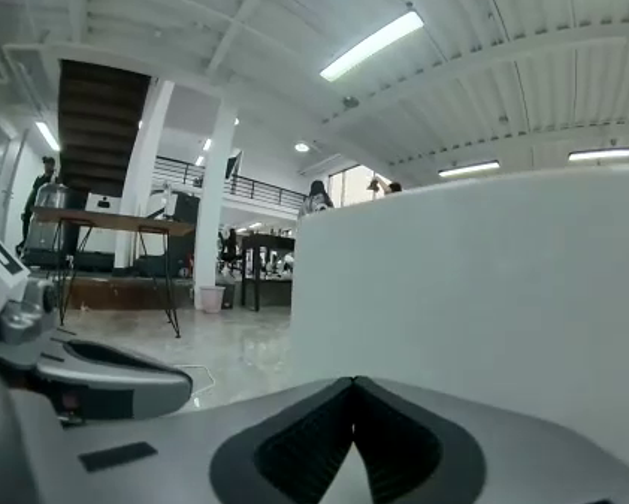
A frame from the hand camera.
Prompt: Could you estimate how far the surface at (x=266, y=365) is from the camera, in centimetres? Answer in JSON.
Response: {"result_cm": 105.5}

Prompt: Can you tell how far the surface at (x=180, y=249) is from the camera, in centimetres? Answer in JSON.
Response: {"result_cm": 263.3}

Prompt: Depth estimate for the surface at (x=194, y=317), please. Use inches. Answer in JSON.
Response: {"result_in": 77.2}

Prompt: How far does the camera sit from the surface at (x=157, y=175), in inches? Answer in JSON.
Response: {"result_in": 277.3}

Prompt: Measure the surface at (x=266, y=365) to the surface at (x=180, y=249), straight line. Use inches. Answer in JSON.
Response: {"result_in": 86.2}

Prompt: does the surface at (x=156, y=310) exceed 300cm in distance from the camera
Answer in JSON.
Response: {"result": false}

